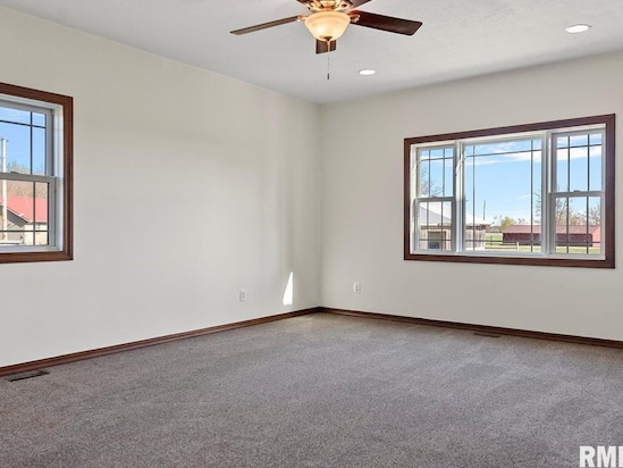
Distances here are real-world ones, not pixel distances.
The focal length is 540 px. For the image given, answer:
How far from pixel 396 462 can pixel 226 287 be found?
3.60m

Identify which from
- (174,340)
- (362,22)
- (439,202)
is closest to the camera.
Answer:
(362,22)

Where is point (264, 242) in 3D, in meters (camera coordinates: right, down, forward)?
(-0.55, 0.10, 6.27)

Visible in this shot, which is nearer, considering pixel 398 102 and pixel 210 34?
pixel 210 34

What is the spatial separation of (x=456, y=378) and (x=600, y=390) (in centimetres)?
93

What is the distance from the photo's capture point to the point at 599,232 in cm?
517

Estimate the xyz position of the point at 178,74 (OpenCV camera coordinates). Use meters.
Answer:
(-1.31, -1.57, 5.27)

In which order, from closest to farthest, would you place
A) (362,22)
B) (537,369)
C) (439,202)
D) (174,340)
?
(362,22)
(537,369)
(174,340)
(439,202)

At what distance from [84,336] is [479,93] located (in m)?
4.61

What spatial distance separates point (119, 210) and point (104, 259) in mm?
452

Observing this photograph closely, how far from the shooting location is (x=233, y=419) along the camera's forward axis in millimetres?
3022

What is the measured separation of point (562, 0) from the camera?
3802 millimetres

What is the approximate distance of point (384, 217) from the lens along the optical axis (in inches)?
257

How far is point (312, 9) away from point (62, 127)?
2317mm

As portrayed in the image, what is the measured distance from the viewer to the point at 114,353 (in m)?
4.63

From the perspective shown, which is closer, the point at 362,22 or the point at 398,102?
the point at 362,22

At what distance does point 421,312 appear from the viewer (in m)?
6.20

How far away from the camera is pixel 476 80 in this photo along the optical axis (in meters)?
5.81

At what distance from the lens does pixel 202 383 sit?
3741 mm

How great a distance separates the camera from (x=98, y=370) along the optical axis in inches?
160

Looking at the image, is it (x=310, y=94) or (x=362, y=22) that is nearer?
(x=362, y=22)

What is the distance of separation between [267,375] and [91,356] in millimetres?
1618

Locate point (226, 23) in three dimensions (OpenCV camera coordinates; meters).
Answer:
(-0.68, -1.68, 4.27)
